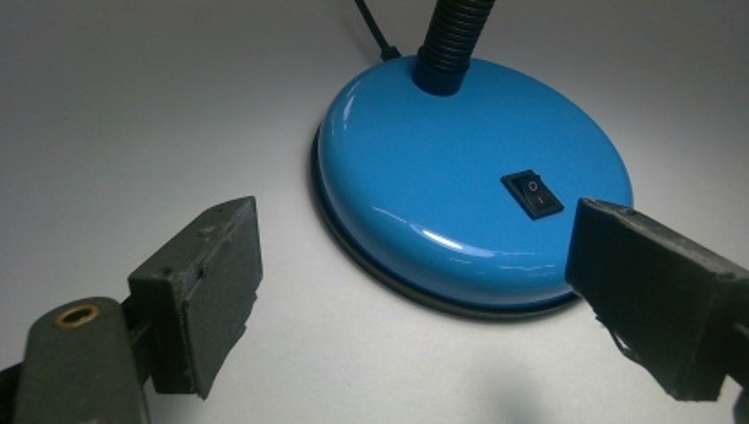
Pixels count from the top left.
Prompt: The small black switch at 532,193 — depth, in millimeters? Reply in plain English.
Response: Relative to the camera, the small black switch at 532,193 sits at a depth of 147mm.

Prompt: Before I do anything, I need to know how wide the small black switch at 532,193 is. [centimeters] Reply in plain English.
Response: The small black switch at 532,193 is approximately 2.1cm in width.

